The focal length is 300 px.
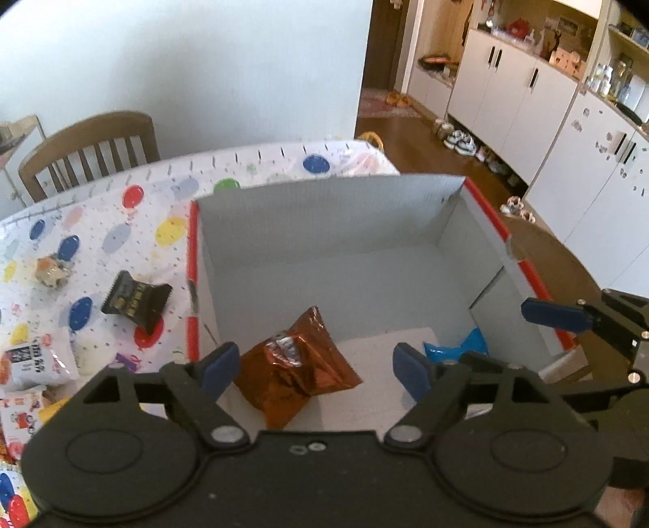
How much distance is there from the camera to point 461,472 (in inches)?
1.74

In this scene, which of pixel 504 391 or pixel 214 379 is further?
pixel 214 379

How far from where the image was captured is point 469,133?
1978mm

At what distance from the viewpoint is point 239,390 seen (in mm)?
236

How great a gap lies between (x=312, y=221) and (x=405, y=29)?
2912 millimetres

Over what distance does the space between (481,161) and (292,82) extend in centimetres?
167.8

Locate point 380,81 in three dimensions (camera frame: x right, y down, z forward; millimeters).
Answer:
(603, -1890, 2461)

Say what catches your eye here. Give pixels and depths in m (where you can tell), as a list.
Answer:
- orange foil snack packet (296, 366): 0.219 m
- black packet (136, 301): 0.268 m
- balloon-print tablecloth (122, 228): 0.357 m
- small wrapped snack (51, 270)
- white cardboard box (325, 219): 0.298 m
- wooden chair (87, 135): 0.549 m

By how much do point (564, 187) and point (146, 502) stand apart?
1.975 meters

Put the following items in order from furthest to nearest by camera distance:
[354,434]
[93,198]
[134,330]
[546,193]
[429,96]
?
1. [429,96]
2. [546,193]
3. [93,198]
4. [134,330]
5. [354,434]

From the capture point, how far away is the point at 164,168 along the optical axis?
0.438 m

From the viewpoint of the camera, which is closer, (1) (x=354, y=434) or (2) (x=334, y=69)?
(1) (x=354, y=434)

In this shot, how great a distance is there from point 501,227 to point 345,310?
0.177 metres

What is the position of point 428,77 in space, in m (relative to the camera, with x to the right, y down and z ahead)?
(0.971, -1.749, 2.113)

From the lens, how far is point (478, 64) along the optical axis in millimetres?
1528

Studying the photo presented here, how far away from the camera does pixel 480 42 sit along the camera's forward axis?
4.629ft

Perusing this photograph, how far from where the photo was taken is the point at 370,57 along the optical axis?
2.221 meters

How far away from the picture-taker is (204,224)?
0.263 metres
